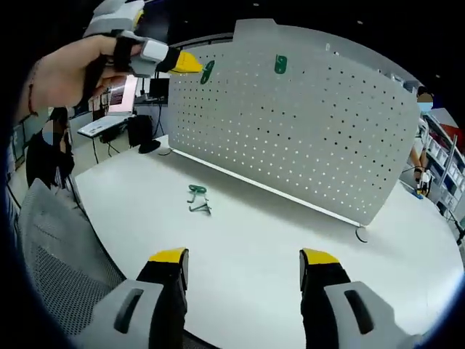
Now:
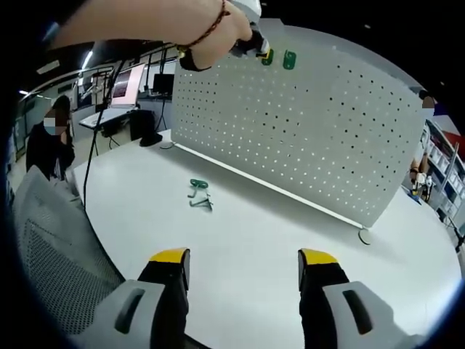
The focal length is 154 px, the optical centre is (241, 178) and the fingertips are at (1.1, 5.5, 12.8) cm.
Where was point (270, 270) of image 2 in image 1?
[269, 269]
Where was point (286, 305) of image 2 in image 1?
[286, 304]
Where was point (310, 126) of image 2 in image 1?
[304, 129]
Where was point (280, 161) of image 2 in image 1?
[276, 164]
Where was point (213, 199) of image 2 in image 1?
[212, 203]
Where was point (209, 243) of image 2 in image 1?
[209, 245]
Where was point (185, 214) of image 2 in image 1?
[184, 218]
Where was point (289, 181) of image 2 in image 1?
[285, 183]
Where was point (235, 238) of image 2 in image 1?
[234, 240]
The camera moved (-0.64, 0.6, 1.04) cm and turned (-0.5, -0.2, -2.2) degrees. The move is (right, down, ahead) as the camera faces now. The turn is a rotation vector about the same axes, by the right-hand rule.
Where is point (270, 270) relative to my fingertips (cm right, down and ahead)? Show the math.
In image 1: (269, 269)
Lens distortion: too large to triangulate
Depth ≈ 20.7 cm
Right of the camera ≈ 4.6 cm
Down from the camera ≈ 14.4 cm
From the fingertips = (right, down, depth) − fingertips = (4.6, 14.4, 20.7) − (1.1, 5.5, 12.8) = (3.5, 8.9, 7.9) cm
Is that point where the fingertips would close? no
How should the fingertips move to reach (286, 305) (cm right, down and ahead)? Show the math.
In image 1: (286, 304)
Lens distortion: too large to triangulate
Depth ≈ 15.5 cm
Right of the camera ≈ 6.5 cm
Down from the camera ≈ 18.1 cm
From the fingertips = (right, down, depth) − fingertips = (6.5, 18.1, 15.5) − (1.1, 5.5, 12.8) = (5.4, 12.6, 2.7) cm
Is that point where the fingertips would close? no
